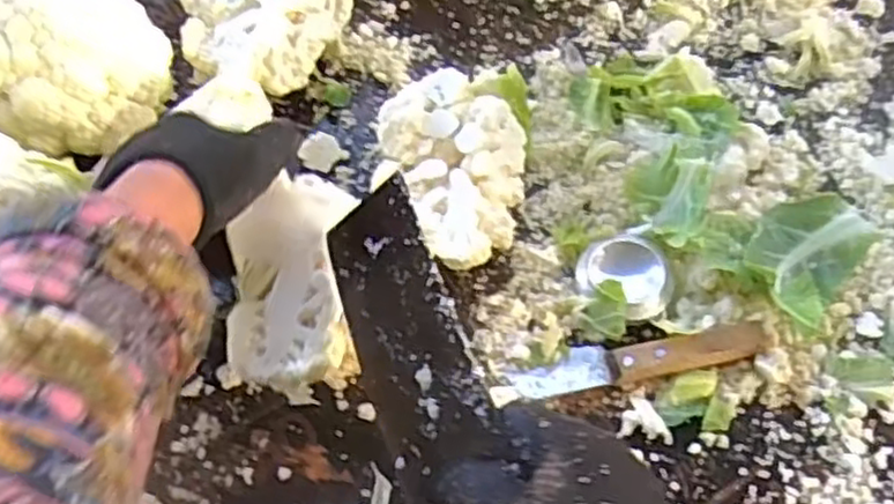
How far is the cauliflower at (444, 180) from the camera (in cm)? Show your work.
Endpoints: (450, 67), (451, 268)
True span ≈ 13.7 cm
Span in the image = √((451 − 450)² + (268 − 67)²) = 201 px
Focal length ≈ 820 px
Distance from the camera = focal length × true span ÷ span in the image = 820 × 13.7 ÷ 201 = 55.9 cm
